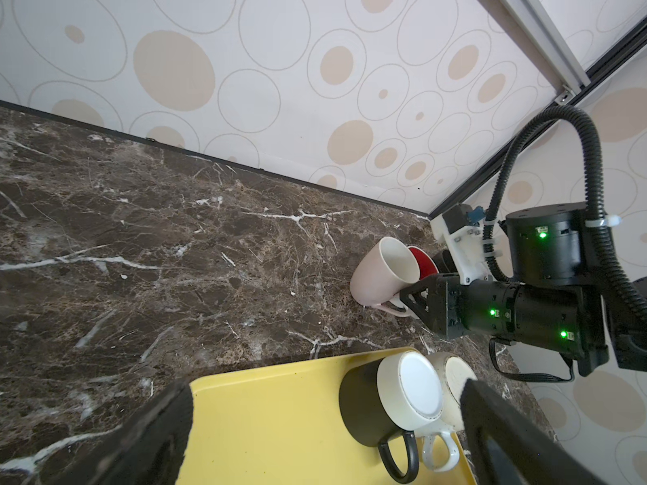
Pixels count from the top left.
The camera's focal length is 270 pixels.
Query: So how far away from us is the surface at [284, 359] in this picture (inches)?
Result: About 13.7 inches.
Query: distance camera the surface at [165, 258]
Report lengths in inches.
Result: About 13.4 inches.
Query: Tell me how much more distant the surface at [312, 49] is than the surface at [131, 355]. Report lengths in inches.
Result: About 6.4 inches.
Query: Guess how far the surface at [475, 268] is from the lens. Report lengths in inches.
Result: About 12.6 inches.
